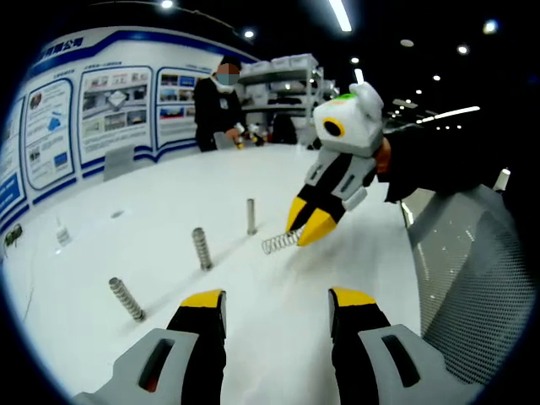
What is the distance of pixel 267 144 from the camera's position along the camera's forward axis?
1660 millimetres

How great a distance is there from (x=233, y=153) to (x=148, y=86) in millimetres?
1607

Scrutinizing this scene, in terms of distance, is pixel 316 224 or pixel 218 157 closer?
pixel 316 224

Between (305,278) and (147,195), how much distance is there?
486 millimetres

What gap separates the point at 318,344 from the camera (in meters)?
0.123

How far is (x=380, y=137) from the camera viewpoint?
17.3 centimetres

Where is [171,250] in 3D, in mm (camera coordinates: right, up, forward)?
(-155, -65, 234)

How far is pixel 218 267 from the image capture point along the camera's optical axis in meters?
0.213

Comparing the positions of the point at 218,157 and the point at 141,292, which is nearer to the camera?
the point at 141,292

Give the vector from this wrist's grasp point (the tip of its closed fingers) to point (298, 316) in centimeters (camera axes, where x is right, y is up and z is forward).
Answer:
(2.0, -5.0, 3.8)

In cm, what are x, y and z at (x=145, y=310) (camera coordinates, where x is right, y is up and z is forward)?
(-14.1, -11.3, 13.5)

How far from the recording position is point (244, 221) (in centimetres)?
32.1

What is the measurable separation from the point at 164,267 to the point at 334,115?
0.277m

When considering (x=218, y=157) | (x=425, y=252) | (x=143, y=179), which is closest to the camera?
(x=425, y=252)

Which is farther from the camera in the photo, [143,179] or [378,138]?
[143,179]

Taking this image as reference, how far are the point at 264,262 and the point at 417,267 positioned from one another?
25.2cm

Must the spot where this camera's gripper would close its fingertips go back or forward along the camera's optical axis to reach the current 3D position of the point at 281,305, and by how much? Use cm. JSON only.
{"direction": "forward", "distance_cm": 5.0}

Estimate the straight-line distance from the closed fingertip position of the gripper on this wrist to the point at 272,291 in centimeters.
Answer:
7.7

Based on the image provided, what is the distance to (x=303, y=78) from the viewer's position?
2.213 meters

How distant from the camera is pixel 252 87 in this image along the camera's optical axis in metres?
2.841

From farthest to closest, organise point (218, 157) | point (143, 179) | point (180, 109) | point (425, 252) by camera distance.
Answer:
1. point (180, 109)
2. point (218, 157)
3. point (143, 179)
4. point (425, 252)

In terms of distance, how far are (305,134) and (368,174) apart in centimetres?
222.3

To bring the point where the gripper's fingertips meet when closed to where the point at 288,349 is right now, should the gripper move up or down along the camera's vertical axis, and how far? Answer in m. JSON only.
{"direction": "down", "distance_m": 0.066}

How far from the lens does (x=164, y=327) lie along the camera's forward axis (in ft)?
0.403

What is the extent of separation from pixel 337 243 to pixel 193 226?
9.70 inches

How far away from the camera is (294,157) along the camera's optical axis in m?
0.996

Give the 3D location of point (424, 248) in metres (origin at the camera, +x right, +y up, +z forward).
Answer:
(0.276, -0.076, 0.236)
